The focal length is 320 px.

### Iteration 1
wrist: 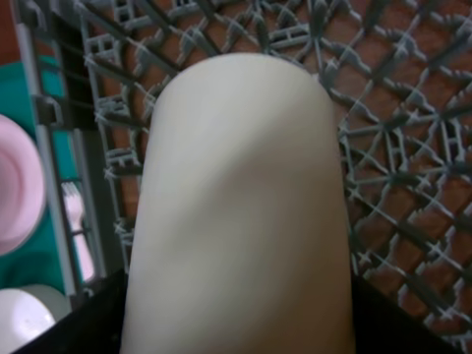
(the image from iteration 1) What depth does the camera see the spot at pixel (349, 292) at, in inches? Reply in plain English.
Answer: That's 3.2 in.

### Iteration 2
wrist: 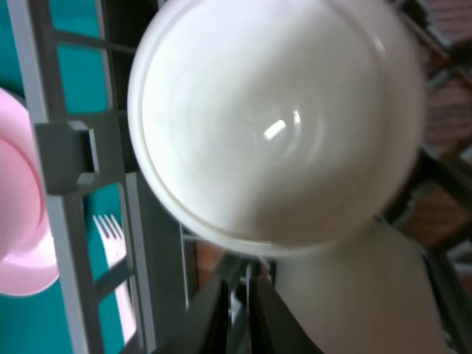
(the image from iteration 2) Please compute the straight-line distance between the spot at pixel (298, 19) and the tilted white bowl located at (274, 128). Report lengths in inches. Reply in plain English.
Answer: Roughly 1.2 in in a straight line.
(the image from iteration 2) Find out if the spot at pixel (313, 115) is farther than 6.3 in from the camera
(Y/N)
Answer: N
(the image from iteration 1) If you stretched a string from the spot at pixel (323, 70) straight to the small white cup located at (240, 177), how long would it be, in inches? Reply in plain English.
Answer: ~11.5 in
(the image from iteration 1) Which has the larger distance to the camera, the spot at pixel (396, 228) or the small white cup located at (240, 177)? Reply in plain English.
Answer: It would be the spot at pixel (396, 228).
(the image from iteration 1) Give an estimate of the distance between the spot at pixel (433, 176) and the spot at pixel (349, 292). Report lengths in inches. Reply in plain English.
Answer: Just about 11.3 in.
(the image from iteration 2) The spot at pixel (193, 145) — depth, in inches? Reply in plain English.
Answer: 4.3 in.
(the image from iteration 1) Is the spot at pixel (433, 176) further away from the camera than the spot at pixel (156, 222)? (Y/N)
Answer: Y
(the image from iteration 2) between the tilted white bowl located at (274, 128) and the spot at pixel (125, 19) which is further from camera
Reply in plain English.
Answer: The more distant is the spot at pixel (125, 19).
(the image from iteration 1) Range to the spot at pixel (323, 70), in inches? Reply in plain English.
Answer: Approximately 13.1 in.
